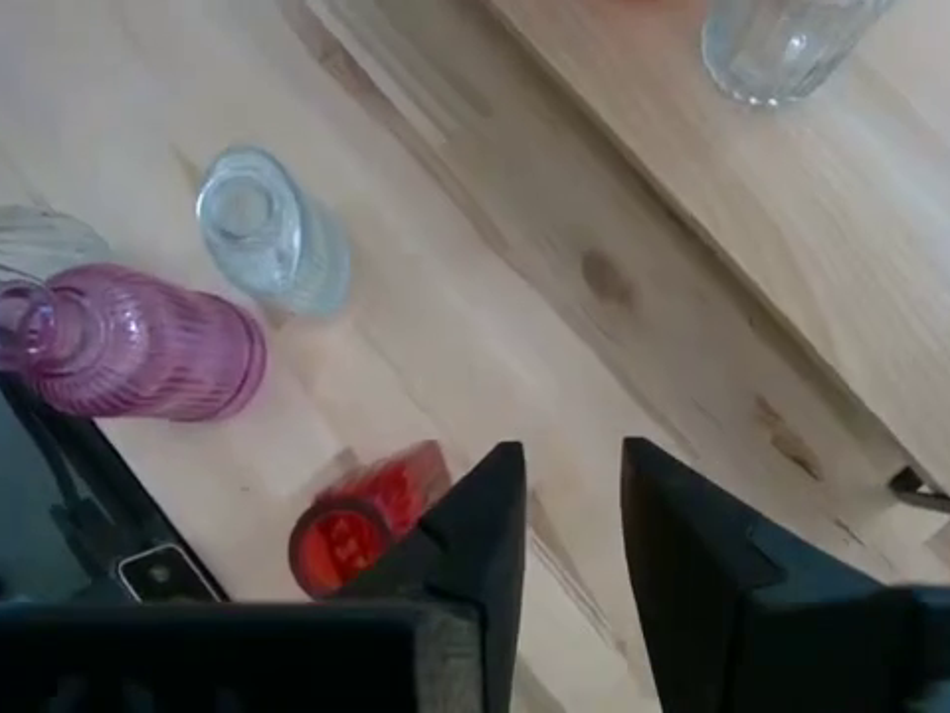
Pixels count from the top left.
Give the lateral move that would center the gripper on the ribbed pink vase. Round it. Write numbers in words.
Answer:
Sixteen centimetres left
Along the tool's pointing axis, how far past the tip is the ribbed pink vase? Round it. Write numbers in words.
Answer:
Thirteen centimetres
